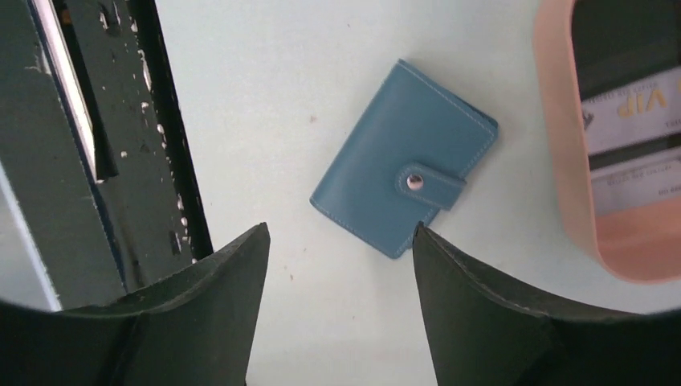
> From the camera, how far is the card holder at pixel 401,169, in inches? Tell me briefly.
About 8.3 inches from the camera.
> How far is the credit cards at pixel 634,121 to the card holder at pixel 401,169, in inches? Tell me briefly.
Roughly 5.7 inches.
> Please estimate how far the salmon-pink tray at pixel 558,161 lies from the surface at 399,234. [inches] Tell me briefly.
About 4.3 inches.
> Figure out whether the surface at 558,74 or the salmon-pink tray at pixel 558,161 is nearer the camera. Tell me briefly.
It looks like the surface at 558,74 is nearer.
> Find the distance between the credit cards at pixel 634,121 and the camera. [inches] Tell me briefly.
Somewhere near 8.1 inches.
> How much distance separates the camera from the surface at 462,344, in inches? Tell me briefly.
It's 3.5 inches away.
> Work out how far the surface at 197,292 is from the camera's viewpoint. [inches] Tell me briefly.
3.1 inches, roughly.
